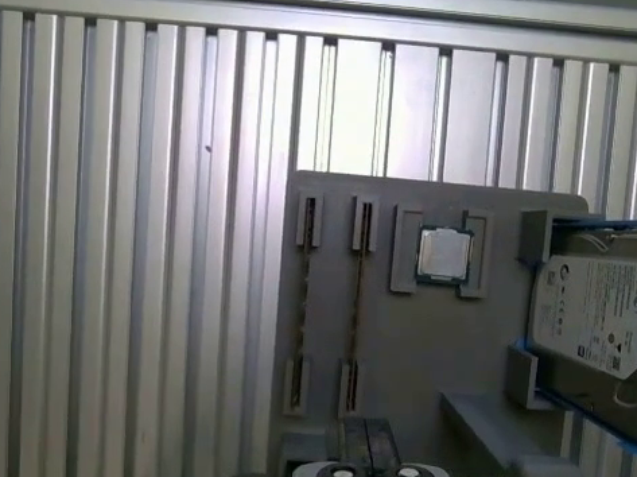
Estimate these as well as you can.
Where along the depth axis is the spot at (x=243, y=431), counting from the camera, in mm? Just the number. 364
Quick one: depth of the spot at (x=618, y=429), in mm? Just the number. 253
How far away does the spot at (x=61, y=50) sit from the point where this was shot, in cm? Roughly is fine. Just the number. 36
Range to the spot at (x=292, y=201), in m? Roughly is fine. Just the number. 0.36
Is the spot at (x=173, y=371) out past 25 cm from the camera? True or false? true
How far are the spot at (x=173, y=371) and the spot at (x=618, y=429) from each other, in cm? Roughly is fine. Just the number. 27
